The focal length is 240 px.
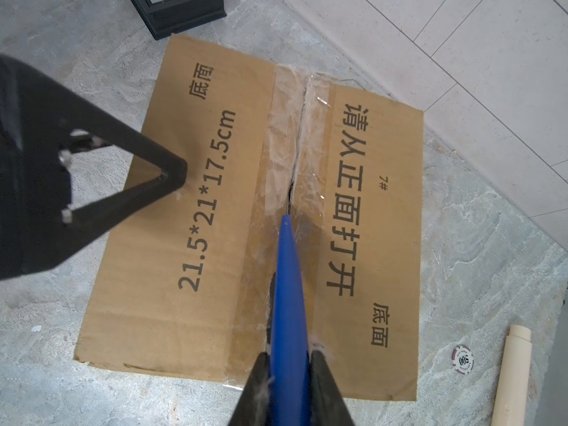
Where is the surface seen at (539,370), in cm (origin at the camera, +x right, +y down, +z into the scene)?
(45.3, 26.0, 40.3)

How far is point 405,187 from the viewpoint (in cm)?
18.4

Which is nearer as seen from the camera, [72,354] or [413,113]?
[413,113]

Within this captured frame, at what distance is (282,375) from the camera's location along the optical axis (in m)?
0.07

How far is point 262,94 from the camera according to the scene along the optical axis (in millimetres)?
180

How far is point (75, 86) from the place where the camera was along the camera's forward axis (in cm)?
34.0

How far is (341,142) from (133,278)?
160 mm

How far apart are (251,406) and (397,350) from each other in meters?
0.13

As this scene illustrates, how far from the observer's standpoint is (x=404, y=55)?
1.412 feet

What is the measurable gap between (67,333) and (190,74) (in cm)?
30.4

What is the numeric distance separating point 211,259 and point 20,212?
83 mm

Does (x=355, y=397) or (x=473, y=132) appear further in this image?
(x=473, y=132)

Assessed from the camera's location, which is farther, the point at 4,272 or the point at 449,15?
the point at 449,15

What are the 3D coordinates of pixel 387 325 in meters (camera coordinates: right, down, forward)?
(0.070, 0.071, 0.156)

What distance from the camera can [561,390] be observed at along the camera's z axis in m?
0.41

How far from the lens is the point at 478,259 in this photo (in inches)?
16.79

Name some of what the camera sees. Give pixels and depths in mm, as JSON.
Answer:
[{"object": "poker chip", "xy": [462, 359], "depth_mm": 372}]

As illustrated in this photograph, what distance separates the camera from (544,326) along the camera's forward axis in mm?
426
